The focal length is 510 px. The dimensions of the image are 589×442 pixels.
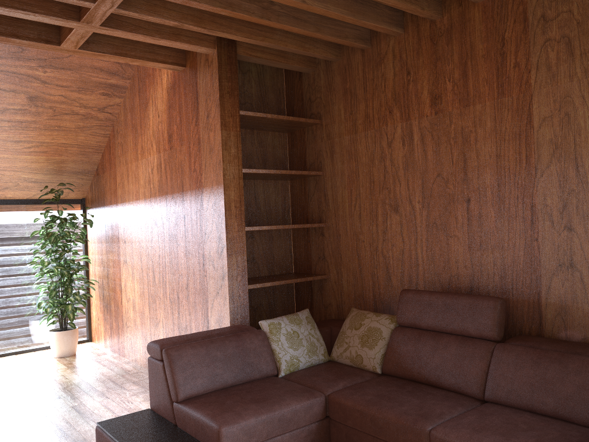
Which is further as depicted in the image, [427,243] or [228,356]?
[427,243]

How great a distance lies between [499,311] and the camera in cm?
246

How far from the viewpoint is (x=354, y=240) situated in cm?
352

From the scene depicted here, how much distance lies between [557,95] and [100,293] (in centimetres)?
454

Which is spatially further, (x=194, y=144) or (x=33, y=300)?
(x=33, y=300)

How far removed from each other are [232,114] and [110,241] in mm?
2353

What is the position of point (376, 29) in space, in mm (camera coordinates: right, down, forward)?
(437, -1153, 3029)

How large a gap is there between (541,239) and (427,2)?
4.66 feet

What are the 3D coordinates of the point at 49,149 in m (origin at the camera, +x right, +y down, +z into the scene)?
(-2.34, -0.69, 4.72)

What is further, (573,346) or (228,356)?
(228,356)

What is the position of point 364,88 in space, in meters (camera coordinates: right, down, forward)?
(0.41, -0.90, 3.39)

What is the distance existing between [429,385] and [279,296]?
1631 millimetres

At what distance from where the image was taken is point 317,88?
148 inches

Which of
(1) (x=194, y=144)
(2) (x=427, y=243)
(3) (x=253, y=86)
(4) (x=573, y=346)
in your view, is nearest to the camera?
(4) (x=573, y=346)

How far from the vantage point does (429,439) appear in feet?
6.88

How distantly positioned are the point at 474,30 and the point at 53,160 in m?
3.96

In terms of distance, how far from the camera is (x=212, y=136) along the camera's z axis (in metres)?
3.30

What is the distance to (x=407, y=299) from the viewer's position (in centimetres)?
288

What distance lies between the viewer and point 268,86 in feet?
13.0

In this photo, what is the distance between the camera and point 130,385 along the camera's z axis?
12.7 ft

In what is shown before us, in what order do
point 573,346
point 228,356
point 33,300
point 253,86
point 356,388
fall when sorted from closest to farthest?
point 573,346, point 356,388, point 228,356, point 253,86, point 33,300

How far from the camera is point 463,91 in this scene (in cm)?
281

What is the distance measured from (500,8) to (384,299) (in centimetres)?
181
